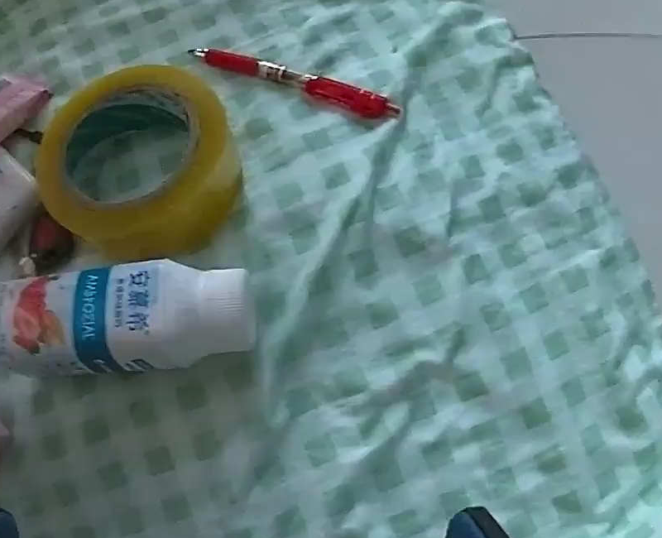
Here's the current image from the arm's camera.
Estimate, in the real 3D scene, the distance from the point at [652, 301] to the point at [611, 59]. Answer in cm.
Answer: 18.0 cm
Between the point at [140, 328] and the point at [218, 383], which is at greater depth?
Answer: the point at [218, 383]
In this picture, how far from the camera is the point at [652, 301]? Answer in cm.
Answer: 32.5 cm
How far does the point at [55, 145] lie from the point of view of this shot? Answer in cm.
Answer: 29.5 cm
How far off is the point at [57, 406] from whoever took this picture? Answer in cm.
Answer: 31.7 cm
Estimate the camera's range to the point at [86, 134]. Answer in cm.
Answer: 31.2 cm
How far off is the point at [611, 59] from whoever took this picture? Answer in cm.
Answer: 36.0 cm
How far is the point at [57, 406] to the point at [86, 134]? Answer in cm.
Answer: 17.5 cm
